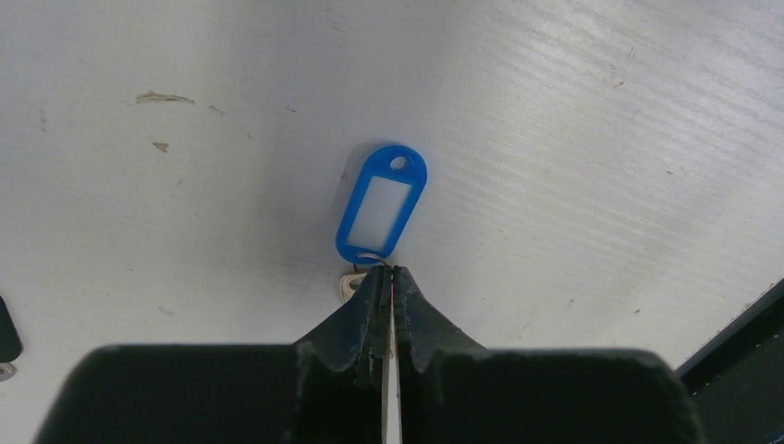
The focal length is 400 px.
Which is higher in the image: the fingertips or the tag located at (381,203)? The tag located at (381,203).
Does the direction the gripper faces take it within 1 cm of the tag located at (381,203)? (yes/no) No.
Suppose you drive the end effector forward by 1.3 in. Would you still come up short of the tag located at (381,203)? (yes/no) No.
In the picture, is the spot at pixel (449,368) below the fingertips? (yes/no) Yes.
